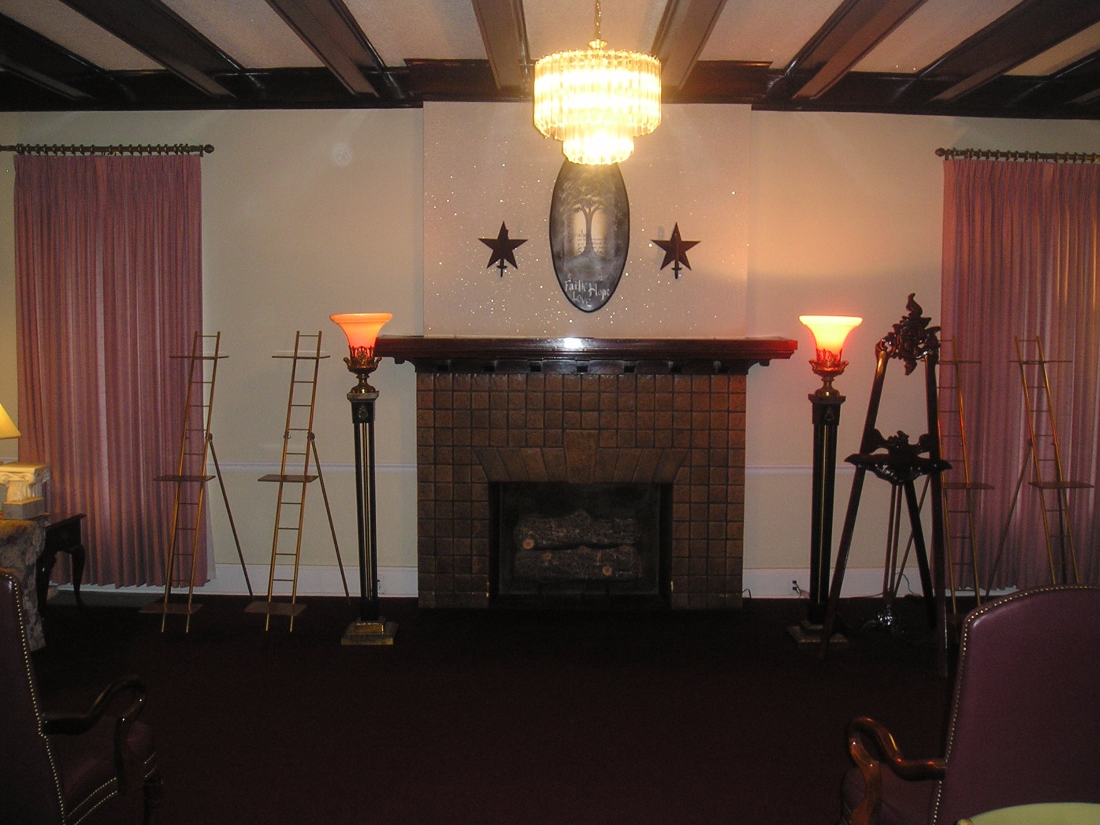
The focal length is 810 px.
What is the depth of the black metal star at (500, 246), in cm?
443.0
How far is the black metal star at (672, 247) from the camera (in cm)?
444.5
